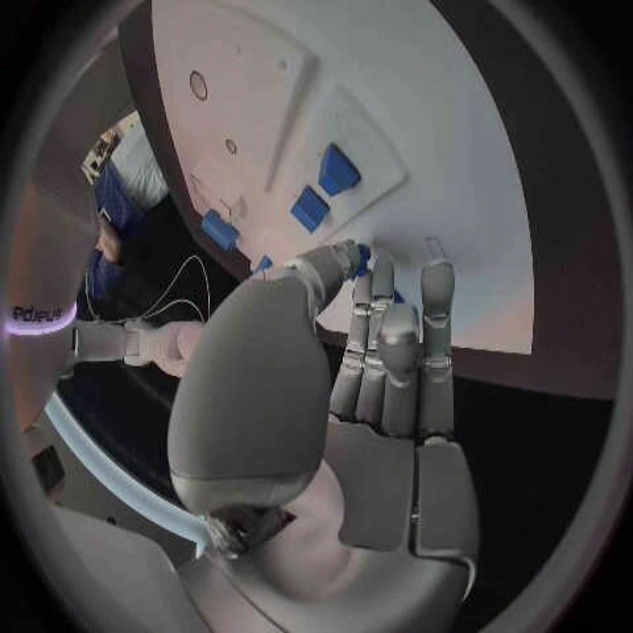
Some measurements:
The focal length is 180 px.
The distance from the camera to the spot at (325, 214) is 12.0 centimeters.
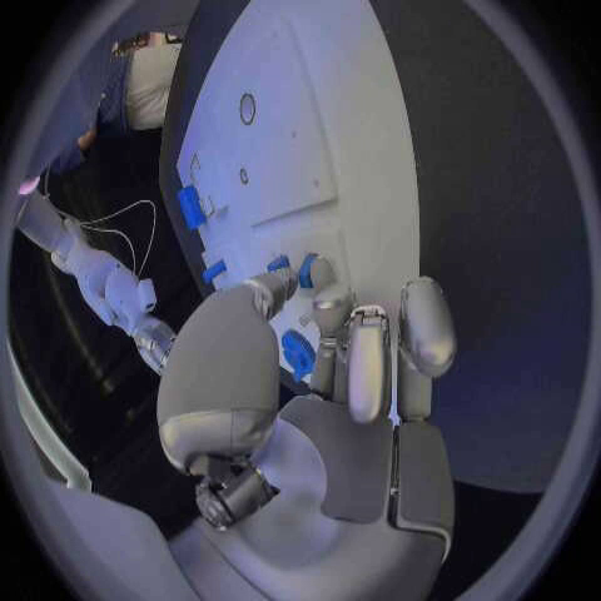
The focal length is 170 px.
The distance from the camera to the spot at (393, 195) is 8.4 centimeters.
